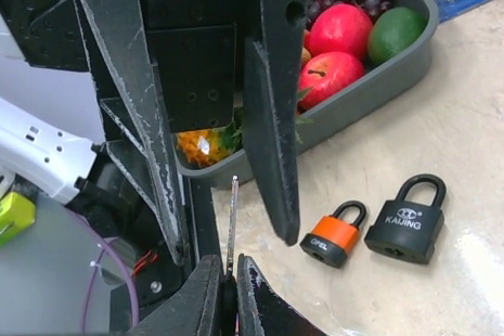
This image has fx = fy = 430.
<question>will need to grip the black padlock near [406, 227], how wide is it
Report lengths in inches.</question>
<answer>Approx. 2.1 inches</answer>
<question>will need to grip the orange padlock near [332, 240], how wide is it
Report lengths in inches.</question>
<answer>Approx. 1.6 inches</answer>
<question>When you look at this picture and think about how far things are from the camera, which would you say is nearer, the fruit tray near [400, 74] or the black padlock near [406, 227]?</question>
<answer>The black padlock</answer>
